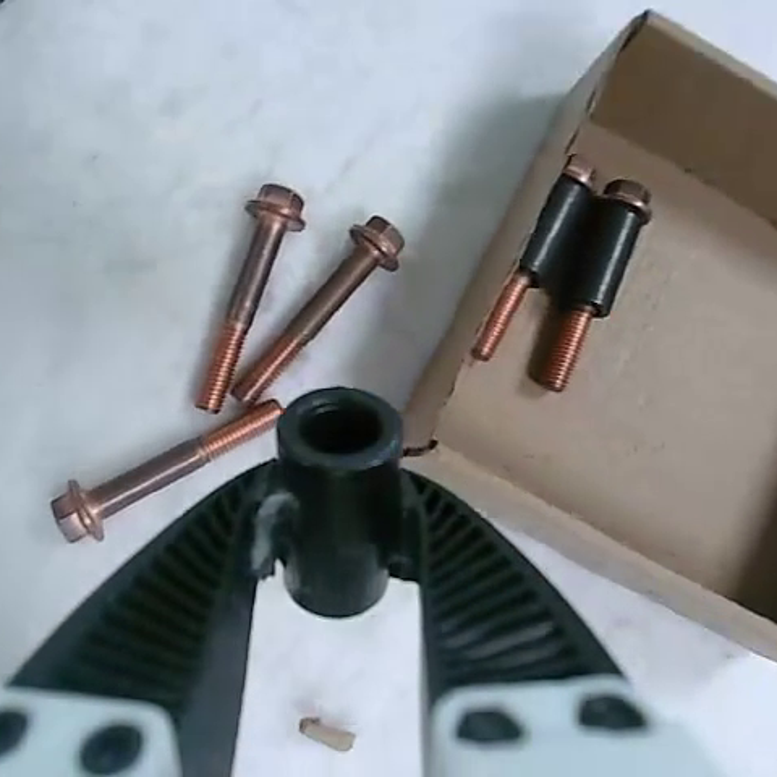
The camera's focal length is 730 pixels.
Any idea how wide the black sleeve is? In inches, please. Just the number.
0.9

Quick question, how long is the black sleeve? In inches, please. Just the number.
1.6

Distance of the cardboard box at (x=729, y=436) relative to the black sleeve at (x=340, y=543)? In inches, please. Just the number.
8.0

